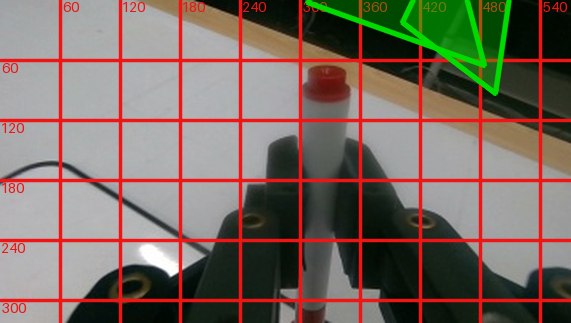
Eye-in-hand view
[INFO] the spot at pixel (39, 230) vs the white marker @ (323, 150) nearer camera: white marker @ (323, 150)
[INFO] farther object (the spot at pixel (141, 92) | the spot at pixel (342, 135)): spot at pixel (141, 92)
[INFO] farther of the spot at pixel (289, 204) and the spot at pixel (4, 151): spot at pixel (4, 151)
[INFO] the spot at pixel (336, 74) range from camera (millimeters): 80
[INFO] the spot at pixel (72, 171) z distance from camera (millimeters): 197
